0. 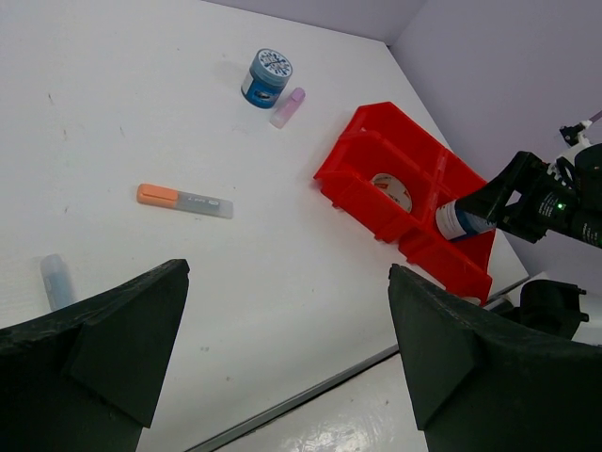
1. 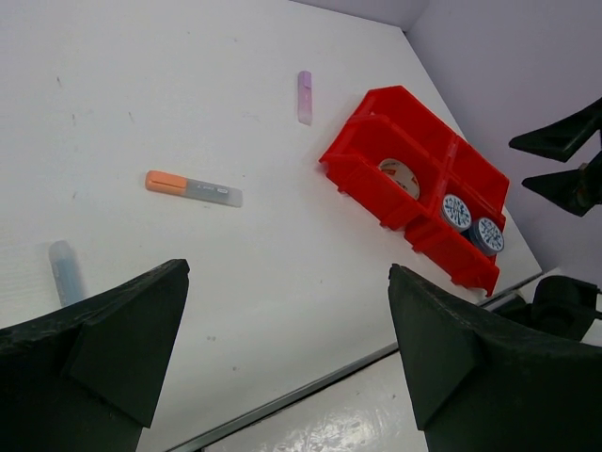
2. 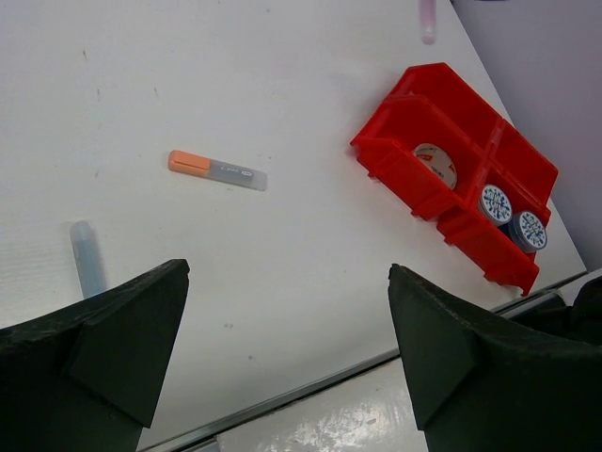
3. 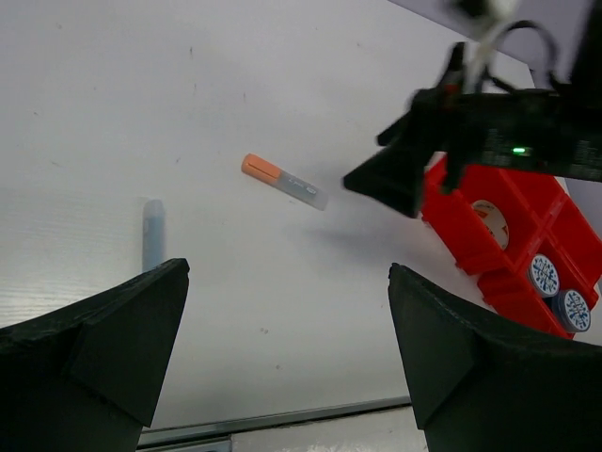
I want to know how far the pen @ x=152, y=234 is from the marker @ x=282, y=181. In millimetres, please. Roughly 165 millimetres.
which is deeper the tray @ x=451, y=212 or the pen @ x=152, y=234 The tray, by depth.
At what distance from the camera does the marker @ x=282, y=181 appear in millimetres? Its depth is about 455 millimetres.
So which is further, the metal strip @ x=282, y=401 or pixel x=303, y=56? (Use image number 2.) Pixel x=303, y=56 is farther.
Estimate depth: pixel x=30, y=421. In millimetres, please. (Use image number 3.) 67 millimetres from the camera.
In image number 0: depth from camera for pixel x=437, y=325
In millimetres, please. 95 millimetres or so.
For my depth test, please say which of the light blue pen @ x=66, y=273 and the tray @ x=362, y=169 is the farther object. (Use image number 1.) The farther one is the tray.
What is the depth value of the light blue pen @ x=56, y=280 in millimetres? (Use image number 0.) Somewhere near 352 millimetres.
